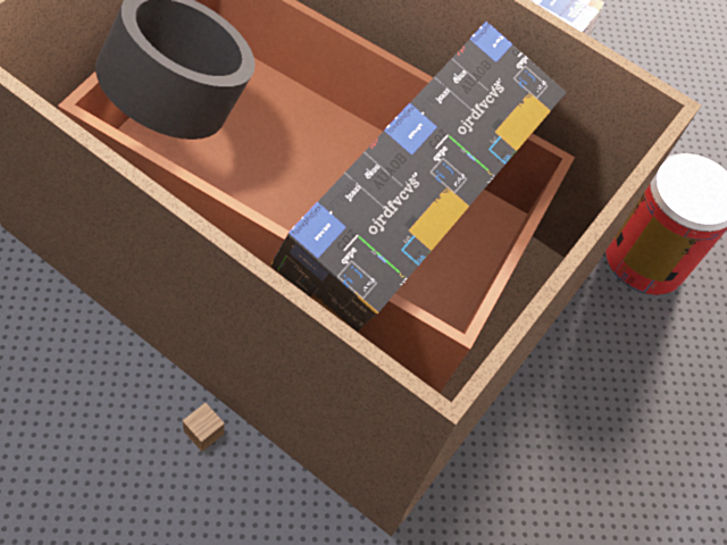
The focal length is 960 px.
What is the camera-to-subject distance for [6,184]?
2.319 feet

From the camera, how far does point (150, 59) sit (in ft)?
1.972

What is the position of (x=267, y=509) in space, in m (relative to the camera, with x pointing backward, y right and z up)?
(-0.697, -0.069, -0.171)

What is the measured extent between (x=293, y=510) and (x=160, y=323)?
16.7 centimetres

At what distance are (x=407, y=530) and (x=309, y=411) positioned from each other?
0.137m

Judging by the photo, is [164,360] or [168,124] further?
[164,360]

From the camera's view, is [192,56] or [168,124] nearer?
[168,124]

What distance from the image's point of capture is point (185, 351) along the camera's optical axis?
707mm

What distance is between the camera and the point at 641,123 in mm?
685

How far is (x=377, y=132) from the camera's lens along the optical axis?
79.1cm

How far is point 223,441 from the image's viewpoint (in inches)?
28.29

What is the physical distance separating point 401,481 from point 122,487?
8.38 inches

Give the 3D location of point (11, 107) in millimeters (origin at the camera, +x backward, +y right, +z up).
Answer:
(-600, -219, 103)

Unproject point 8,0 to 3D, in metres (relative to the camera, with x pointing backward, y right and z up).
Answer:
(-0.622, -0.230, 0.176)

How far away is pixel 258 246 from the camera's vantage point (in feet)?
2.121

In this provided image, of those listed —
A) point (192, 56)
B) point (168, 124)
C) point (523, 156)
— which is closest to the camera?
point (168, 124)

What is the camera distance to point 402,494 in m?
0.628

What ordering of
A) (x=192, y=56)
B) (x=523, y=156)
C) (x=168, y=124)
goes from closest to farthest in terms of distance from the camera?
1. (x=168, y=124)
2. (x=192, y=56)
3. (x=523, y=156)

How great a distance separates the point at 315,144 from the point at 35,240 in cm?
23.2

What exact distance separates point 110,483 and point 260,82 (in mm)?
337

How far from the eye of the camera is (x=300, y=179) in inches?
29.39

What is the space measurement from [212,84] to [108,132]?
0.267 ft
